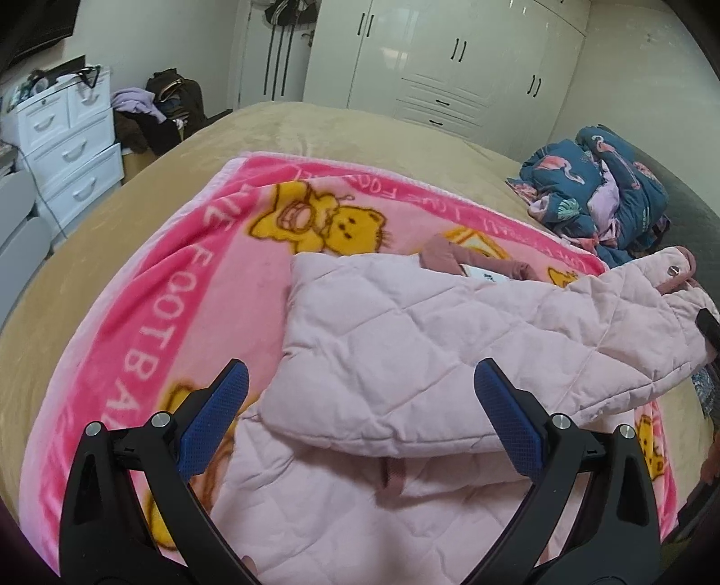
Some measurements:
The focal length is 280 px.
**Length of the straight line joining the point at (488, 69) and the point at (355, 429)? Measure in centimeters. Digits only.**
272.5

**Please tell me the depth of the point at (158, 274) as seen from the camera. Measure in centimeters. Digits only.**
28.0

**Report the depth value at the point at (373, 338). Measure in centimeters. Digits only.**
21.7

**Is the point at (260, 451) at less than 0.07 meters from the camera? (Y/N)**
N

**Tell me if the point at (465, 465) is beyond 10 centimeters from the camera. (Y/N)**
Y

